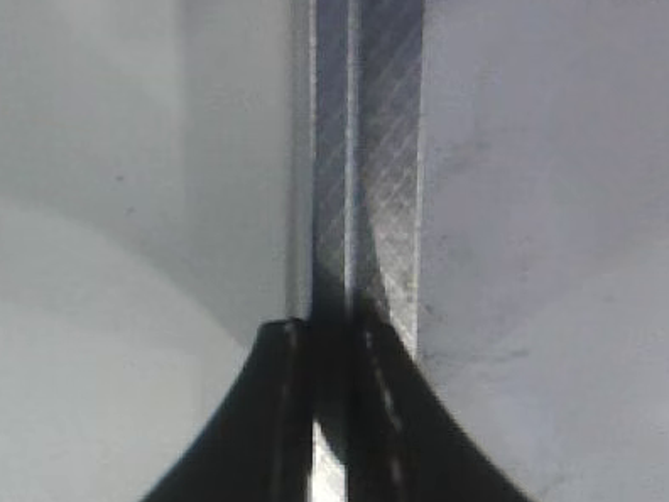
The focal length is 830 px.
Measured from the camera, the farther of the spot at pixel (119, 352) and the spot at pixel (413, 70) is the spot at pixel (119, 352).
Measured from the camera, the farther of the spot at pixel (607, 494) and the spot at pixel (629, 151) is the spot at pixel (607, 494).
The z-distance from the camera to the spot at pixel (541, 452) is 13.9 cm.
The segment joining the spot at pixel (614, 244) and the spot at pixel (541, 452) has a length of 3.7 cm.
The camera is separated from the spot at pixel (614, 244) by 12.5 cm.
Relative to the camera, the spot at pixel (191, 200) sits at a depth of 13.0 cm.
